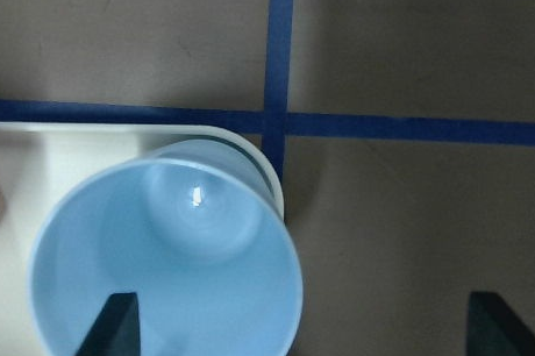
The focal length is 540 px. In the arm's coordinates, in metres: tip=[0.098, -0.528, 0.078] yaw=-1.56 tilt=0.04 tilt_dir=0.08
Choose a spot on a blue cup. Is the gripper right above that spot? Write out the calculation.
Blue cup: at (179, 227)
Where the gripper would land: (307, 297)
Offset right in the picture ≈ -0.051 m
Offset up in the picture ≈ 0.003 m
Picture right, in the arm's axes = (cos(yaw), sin(yaw)) = (cos(-1.56), sin(-1.56)) = (0.011, -1.000)
Picture up, in the arm's axes = (-sin(yaw), cos(yaw)) = (1.000, 0.011)
Move = offset right * picture right + offset up * picture up = -0.051 * (0.011, -1.000) + 0.003 * (1.000, 0.011) = (0.002, 0.051) m
New position = tip + move = (0.098, -0.528) + (0.002, 0.051) = (0.100, -0.477) m
Length of the move = sqrt(0.002^2 + 0.051^2) = 0.051 m
Lined up (within 0.02 m)? 0.051 >= 0.02, so no
